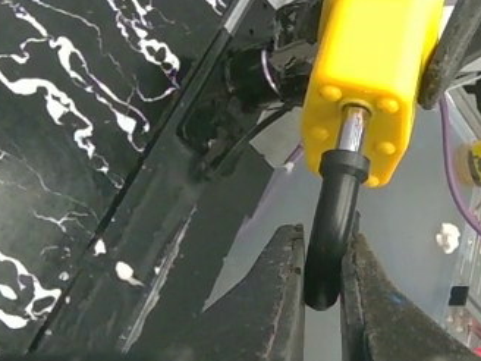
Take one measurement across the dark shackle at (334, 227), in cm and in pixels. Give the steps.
True size ~ 4.1 cm
Edge pixels: (321, 310), (353, 117)
Size in the image = sqrt((353 - 321)**2 + (310 - 117)**2) = 196 px
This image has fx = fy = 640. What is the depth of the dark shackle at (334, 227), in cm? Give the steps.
Distance = focal length * true size / size in the image = 640 * 4.1 / 196 = 13.4 cm
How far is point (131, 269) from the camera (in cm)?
51.7
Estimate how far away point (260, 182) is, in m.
0.644
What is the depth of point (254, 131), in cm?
63.2
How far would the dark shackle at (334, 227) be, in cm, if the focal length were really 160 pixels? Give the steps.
Distance = focal length * true size / size in the image = 160 * 4.1 / 196 = 3.3 cm
